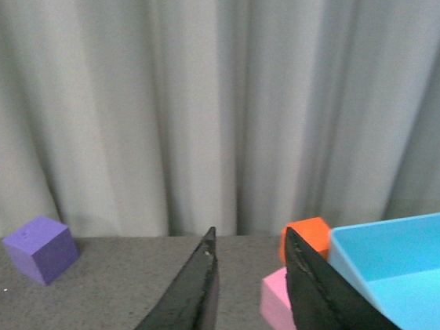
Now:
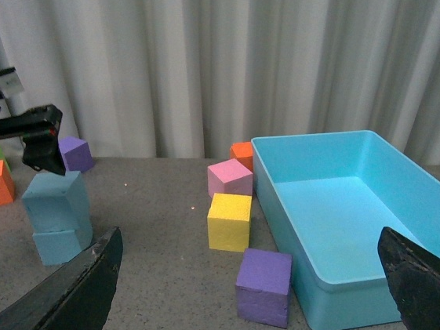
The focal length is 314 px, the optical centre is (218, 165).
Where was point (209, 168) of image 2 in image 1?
[266, 280]
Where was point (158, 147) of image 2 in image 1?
[171, 219]
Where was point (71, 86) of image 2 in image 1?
[43, 143]
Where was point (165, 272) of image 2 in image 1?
out of view
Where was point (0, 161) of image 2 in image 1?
out of view
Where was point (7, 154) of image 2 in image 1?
out of view
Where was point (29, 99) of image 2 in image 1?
out of view
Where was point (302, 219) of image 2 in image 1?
out of view
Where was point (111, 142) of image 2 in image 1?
[104, 218]
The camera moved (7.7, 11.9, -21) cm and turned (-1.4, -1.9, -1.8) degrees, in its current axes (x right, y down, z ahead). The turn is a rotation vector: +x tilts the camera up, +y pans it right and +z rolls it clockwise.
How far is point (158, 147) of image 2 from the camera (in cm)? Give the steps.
Match in image 1: (171, 219)
Lens distortion: small
With the camera's turn undone = (171, 219) rotated by (1.4, 1.9, 1.8) degrees = (180, 210)
Disparity in y = 210 - 147 = 63 px
Pixels from centre = 210 - 165 = 45 px
Depth = (focal length × move down - pixels from centre × move ahead) / disparity = (314 × 11.9 - 45 × (-21)) / 63 = (3736.6 - (-945)) / 63 = 4681.6 / 63 = 74.3 cm
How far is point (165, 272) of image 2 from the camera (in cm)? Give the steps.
Match in image 1: out of view, so can't triangulate
Depth ≈ 43.7 cm
